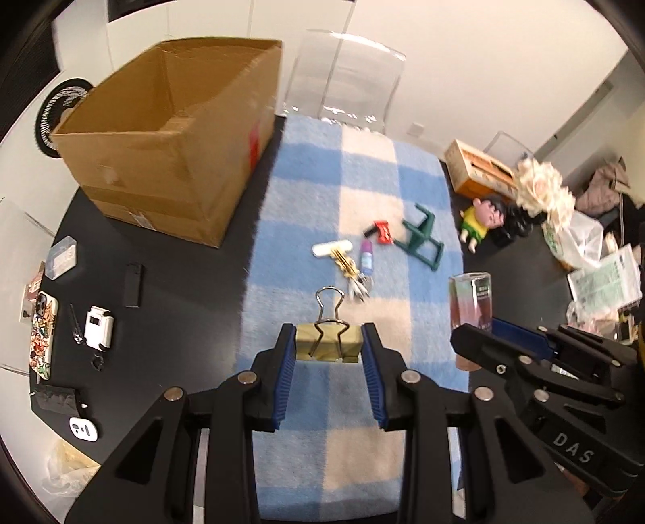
Question: Please report the distance between the lens and the spot at column 294, row 389. Measure in cm. Just the number.
Answer: 29.8

Question: Range to the spot at column 207, row 398, in cm? Just the number.
Answer: 6.9

Question: Guess how far the spot at column 290, row 206 is from the lens. Measure in cm. Just the number.
Answer: 39.6

Question: Now find how far the spot at column 218, row 209 is from the spot at column 352, row 373. Measure in cm. Just the number.
Answer: 28.8

